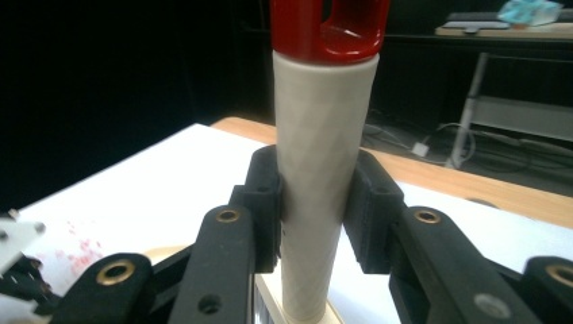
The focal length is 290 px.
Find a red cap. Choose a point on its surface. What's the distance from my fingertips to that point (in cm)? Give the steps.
Where the fingertips would meet: pixel (308, 184), depth ≈ 11.2 cm
Red cap: pixel (341, 41), depth ≈ 6.5 cm
Forward = object depth − fingertip depth = 6.5 − 11.2 = -4.7 cm
Right of the fingertips ≈ 0.3 cm
Down from the fingertips ≈ -3.5 cm
Distance = √(forward² + right² + down²) = √((-4.7)² + 0.3² + (-3.5)²) = 5.9 cm
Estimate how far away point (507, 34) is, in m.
0.869
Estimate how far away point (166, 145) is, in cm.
56.7
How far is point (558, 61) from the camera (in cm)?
117.8
